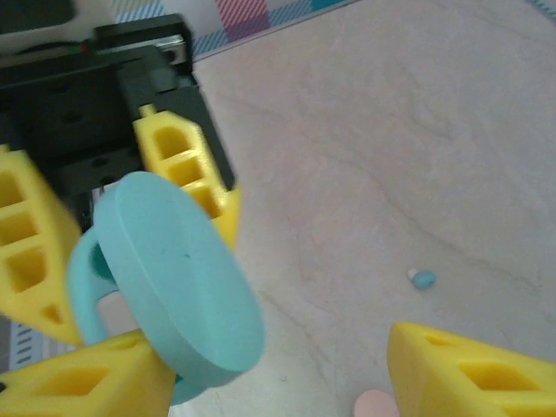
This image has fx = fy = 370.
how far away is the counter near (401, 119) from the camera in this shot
50 cm

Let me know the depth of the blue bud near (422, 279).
39 cm

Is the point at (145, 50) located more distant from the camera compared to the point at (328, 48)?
no

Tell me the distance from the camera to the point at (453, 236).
41 cm

